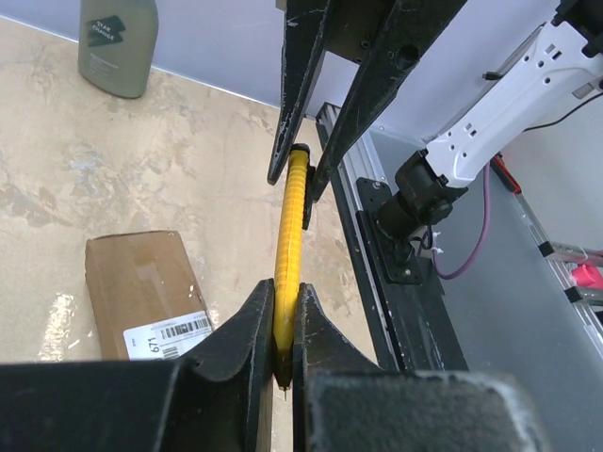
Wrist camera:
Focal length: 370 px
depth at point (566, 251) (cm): 84
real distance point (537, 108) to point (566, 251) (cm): 60
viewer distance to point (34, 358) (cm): 29
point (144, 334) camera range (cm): 27
